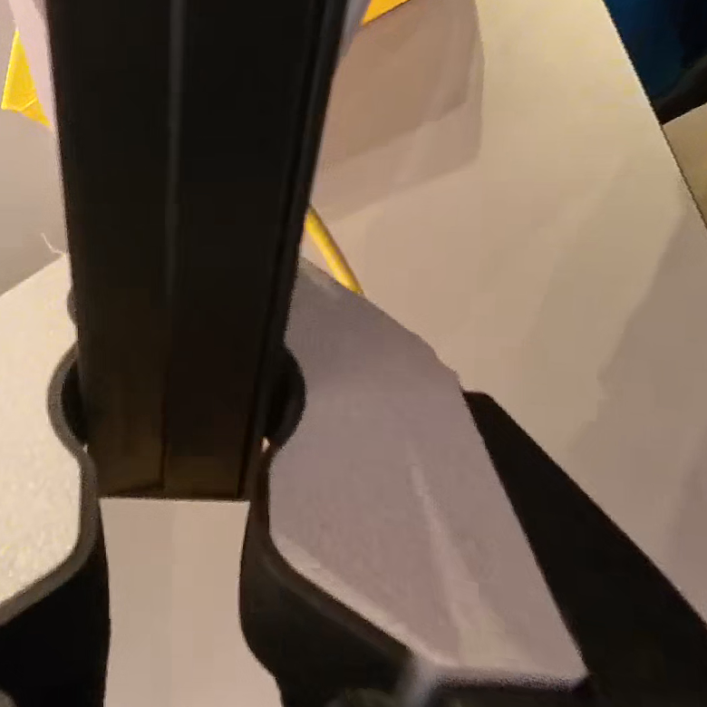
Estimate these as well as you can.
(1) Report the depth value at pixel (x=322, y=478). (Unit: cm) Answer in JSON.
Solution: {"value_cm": 8.3}
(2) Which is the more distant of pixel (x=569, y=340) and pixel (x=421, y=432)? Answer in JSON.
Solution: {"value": "pixel (x=569, y=340)"}
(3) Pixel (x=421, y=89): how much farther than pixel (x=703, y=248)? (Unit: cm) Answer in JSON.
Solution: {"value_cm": 9.7}
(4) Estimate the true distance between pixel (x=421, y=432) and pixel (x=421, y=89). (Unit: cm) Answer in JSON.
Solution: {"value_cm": 36.2}
